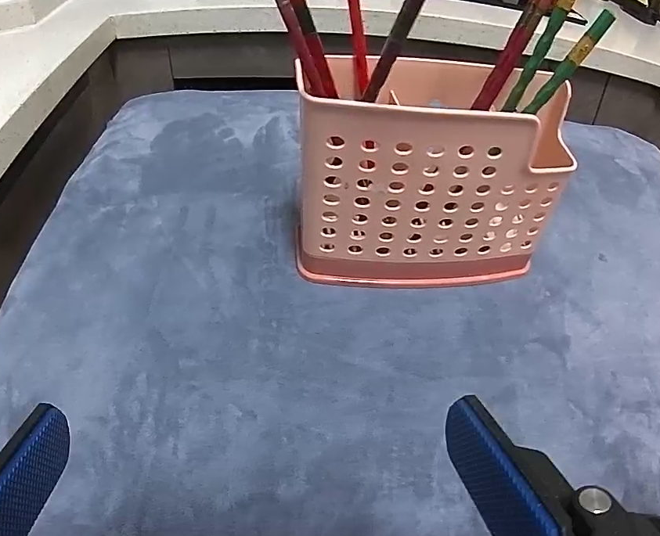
> Compare the spot at (x=583, y=16) with the spot at (x=351, y=113): which one is closer to the camera?
the spot at (x=351, y=113)
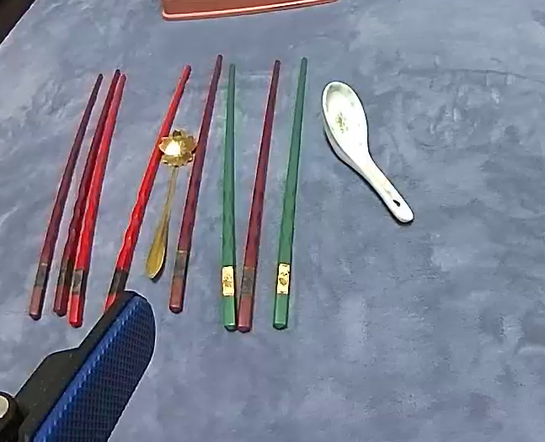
> Compare the spot at (x=355, y=344) with the spot at (x=340, y=187): which one is closer to the camera?
the spot at (x=355, y=344)
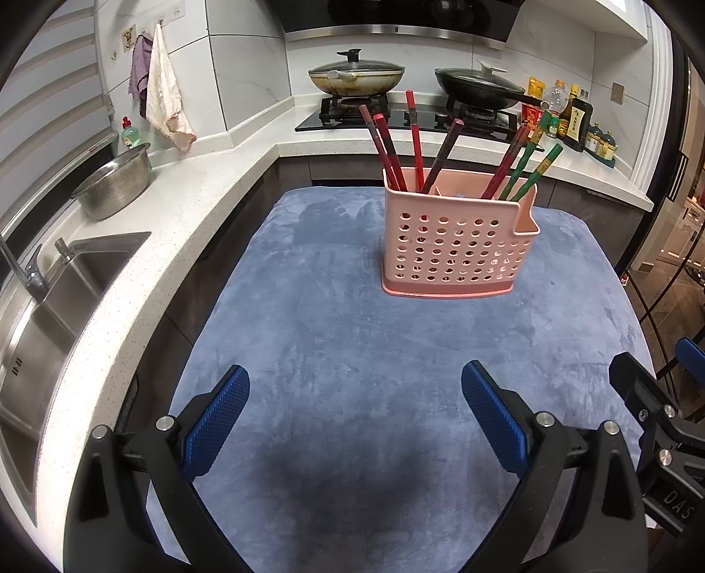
> Compare the spot at (x=355, y=102) with the spot at (x=257, y=415): which one is closer to the camera?
the spot at (x=257, y=415)
